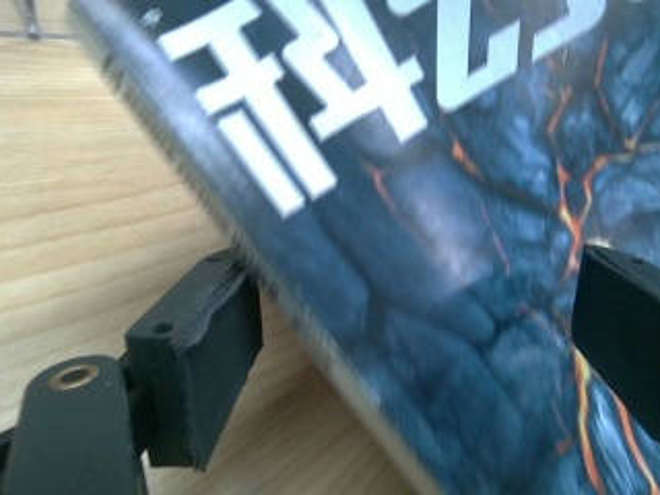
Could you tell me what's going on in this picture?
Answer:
A glossy magazine or book with a dark blue, rock-like cover and glowing orange cracks lies at an angle on a light wood-grain surface. Large white characters run across its top, partly cut off by the frame. Black gripper fingers reach in from the left and right sides.
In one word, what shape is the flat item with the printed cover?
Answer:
Rectangular
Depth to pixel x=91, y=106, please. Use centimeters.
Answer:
17.6 cm
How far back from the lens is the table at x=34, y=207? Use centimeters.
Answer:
14.2 cm
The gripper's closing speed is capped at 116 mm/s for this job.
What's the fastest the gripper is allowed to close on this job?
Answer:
The gripper may close at up to 116 mm/s.
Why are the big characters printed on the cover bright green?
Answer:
They're actually white, not green.
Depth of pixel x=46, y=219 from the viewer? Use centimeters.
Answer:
14.1 cm
